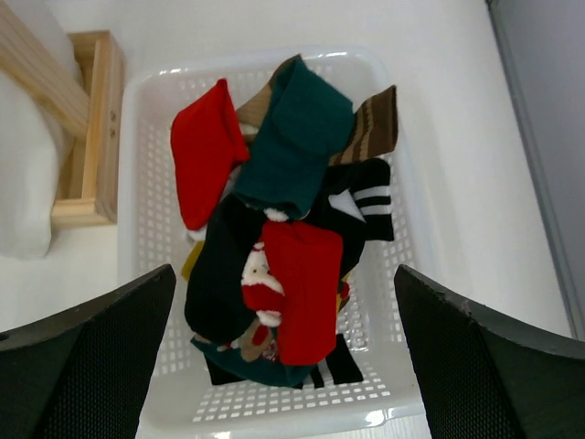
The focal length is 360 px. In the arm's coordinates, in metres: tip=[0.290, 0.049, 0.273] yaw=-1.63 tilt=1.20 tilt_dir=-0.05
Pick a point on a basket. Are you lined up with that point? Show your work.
Basket: at (137, 165)
Where the gripper would land, going straight down: (288, 310)
Error right in the image ≈ -0.144 m
Error up in the image ≈ 0.132 m
Image right, in the arm's axes = (cos(yaw), sin(yaw)) = (cos(-1.63), sin(-1.63)) = (-0.059, -0.998)
Image up, in the arm's axes = (-sin(yaw), cos(yaw)) = (0.998, -0.059)
Move = error right × image right + error up × image up = -0.144 × (-0.059, -0.998) + 0.132 × (0.998, -0.059) = (0.140, 0.136) m
Target = tip + move = (0.290, 0.049) + (0.140, 0.136) = (0.430, 0.185) m
Distance to move = √(0.140² + 0.136²) = 0.195 m
Lined up (within 0.02 m)? 0.195 ≥ 0.02, so no
